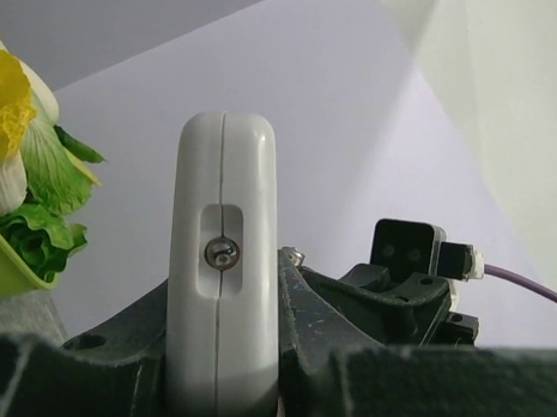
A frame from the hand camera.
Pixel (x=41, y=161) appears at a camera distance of 58.9 centimetres.
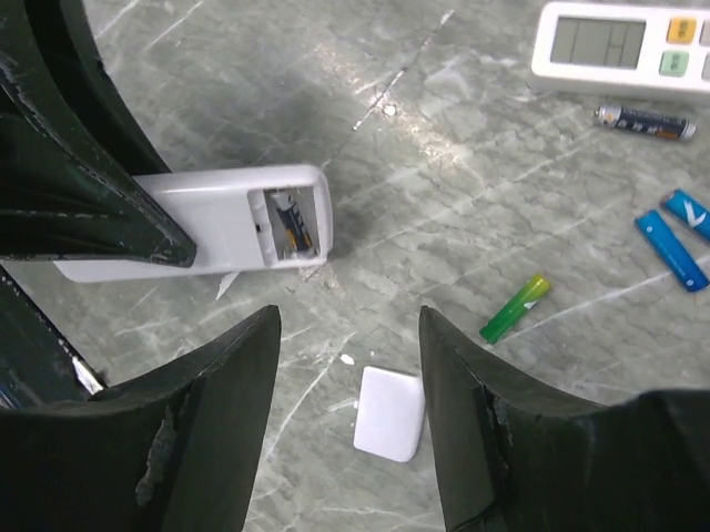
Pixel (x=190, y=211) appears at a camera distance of 18.9 centimetres.
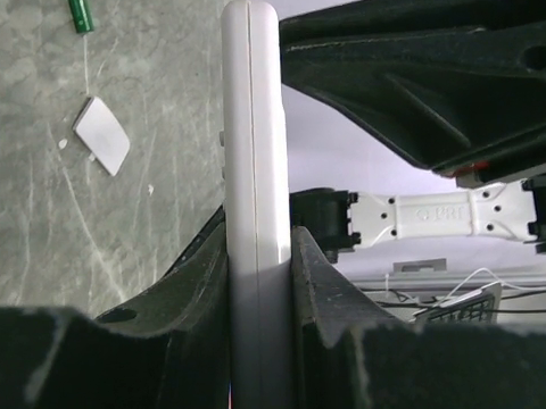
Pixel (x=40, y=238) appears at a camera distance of 25.0 centimetres.
